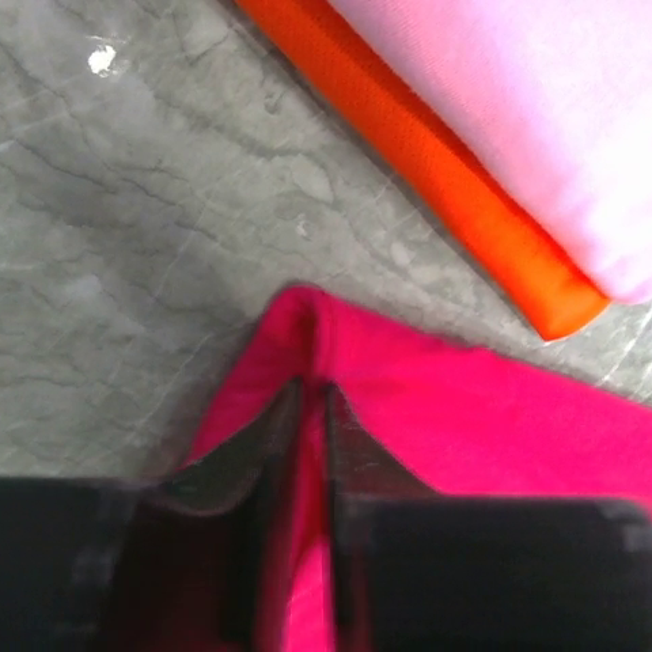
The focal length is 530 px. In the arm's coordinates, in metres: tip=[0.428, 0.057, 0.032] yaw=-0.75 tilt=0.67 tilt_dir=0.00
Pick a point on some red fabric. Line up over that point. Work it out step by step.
Red fabric: at (485, 424)
Spot straight below the gripper: (290, 369)
Error right in the picture: about 0.089 m
Error up in the picture: about -0.051 m
Picture right, in the arm's axes = (cos(yaw), sin(yaw)) = (cos(-0.75), sin(-0.75)) = (0.732, -0.682)
Picture up, in the arm's axes = (-sin(yaw), cos(yaw)) = (0.682, 0.732)
Move = error right * picture right + error up * picture up = 0.089 * (0.732, -0.682) + (-0.051) * (0.682, 0.732) = (0.030, -0.098) m
New position = tip + move = (0.428, 0.057) + (0.030, -0.098) = (0.458, -0.041) m
Distance to move = sqrt(0.030^2 + (-0.098)^2) = 0.102 m
Lined up to begin with (within 0.02 m)? 0.102 >= 0.02, so no
